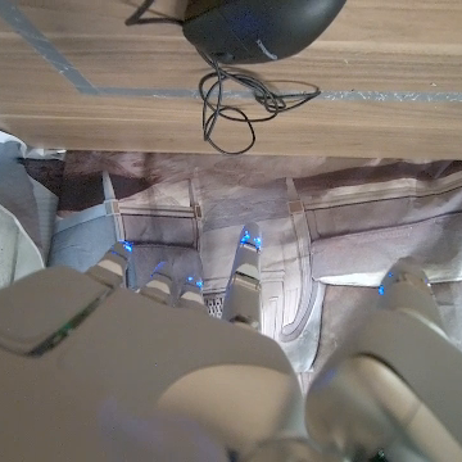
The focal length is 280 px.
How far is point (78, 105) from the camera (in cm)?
34.9
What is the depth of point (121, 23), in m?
0.203
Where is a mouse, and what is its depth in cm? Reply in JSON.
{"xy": [243, 31], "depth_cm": 16.6}
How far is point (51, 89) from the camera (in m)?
0.306
